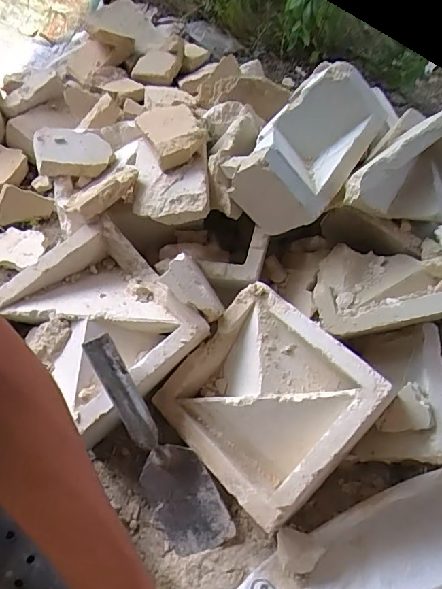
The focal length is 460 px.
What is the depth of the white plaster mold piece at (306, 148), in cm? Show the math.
Endpoints: (370, 87), (248, 216)
True span ≈ 23.2 cm
Apparent span = √((370 - 248)² + (216 - 87)²) = 178 px
Distance from the camera = focal length · true span / apparent span = 460 · 23.2 / 178 = 60.0 cm
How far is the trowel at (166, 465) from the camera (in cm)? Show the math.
Endpoints: (101, 334), (209, 549)
True span ≈ 26.1 cm
Apparent span = √((209 - 101)² + (549 - 334)²) = 241 px
Distance from the camera = focal length · true span / apparent span = 460 · 26.1 / 241 = 49.8 cm
